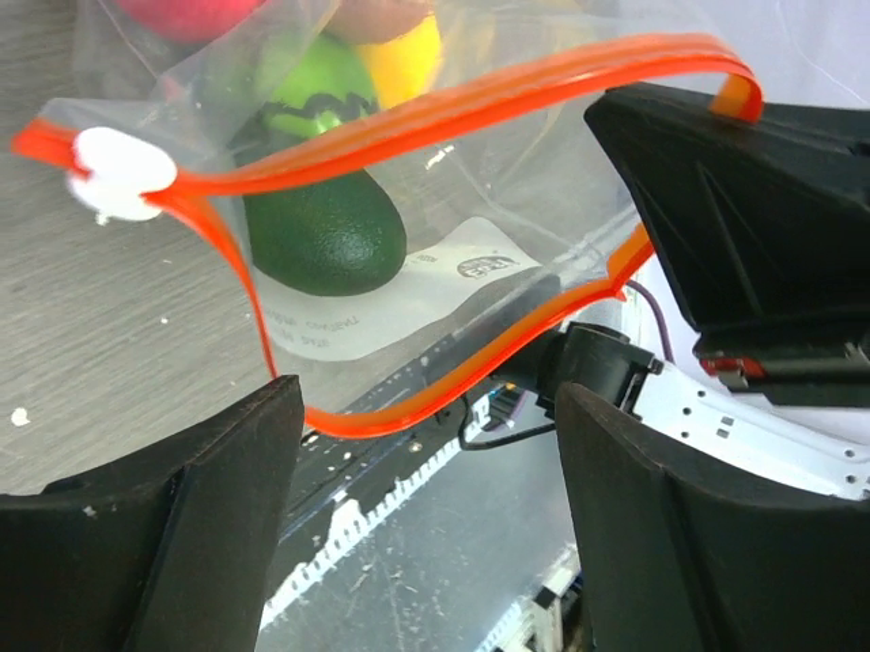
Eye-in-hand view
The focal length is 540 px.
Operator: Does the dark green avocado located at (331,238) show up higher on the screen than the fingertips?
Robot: yes
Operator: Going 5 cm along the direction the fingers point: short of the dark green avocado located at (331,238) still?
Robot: yes
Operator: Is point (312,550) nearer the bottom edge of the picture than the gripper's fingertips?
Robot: yes
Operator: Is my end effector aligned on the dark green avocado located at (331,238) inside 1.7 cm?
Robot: no
